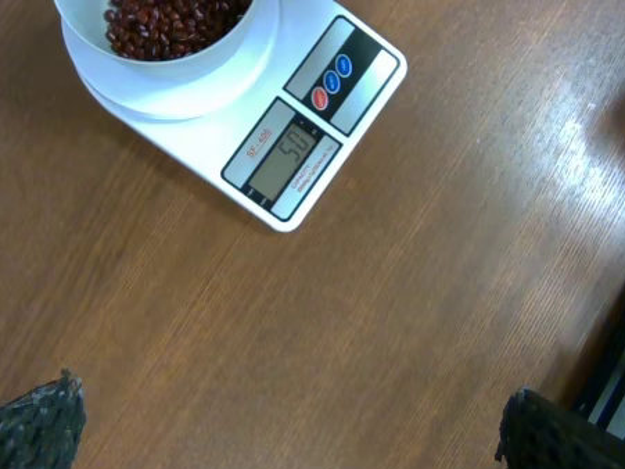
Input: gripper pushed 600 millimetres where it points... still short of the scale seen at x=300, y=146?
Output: no
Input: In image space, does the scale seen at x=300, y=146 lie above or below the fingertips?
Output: above
